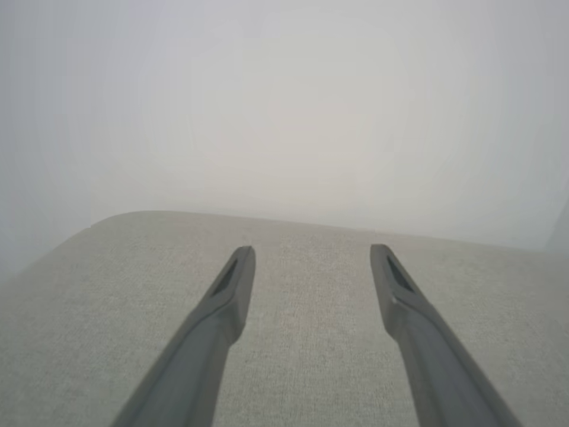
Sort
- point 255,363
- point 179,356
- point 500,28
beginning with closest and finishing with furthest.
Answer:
point 179,356
point 255,363
point 500,28

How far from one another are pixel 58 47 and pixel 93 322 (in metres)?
0.576

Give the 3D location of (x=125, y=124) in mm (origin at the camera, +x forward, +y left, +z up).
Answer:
(647, 335, 189)

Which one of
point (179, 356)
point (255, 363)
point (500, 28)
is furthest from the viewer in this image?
point (500, 28)

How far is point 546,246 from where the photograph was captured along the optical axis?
0.678 metres

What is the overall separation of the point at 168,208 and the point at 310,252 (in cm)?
43.0

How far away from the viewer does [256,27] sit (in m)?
0.537

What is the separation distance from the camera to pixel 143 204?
0.720m

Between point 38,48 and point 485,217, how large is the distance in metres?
1.036

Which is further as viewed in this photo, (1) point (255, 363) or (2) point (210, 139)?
(2) point (210, 139)

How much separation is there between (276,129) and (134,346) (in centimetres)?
47.0

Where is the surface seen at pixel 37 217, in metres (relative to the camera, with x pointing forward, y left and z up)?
(0.764, 0.603, -0.010)

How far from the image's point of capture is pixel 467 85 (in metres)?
0.545

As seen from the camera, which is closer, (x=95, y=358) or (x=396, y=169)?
(x=95, y=358)

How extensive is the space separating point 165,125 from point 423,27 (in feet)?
1.813

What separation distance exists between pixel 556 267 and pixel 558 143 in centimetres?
34.6

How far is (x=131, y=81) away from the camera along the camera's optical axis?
607mm

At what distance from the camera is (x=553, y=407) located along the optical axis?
222 millimetres

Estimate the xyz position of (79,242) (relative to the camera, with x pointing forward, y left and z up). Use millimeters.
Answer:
(454, 296, -42)

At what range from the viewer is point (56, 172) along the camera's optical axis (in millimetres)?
708

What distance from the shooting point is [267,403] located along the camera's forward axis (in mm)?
233

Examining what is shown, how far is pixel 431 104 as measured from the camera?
56.9 cm

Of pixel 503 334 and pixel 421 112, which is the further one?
pixel 421 112
